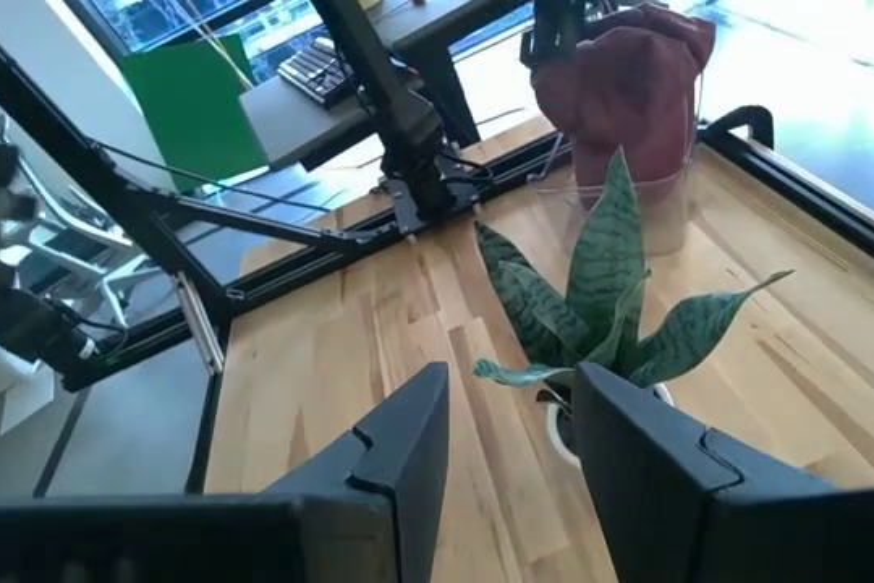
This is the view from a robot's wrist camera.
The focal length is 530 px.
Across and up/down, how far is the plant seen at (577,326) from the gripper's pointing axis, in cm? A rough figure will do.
Move the gripper 6 cm right and 9 cm down.

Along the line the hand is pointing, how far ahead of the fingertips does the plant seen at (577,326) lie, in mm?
Around 230 mm to go.

